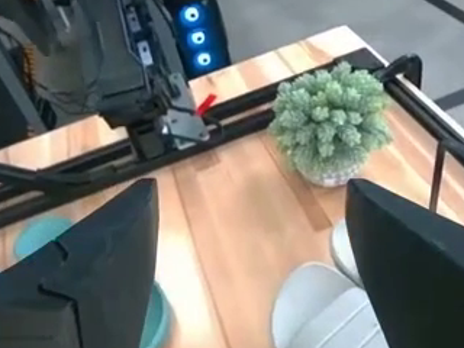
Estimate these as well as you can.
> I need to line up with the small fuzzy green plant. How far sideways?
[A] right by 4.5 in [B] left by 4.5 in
A
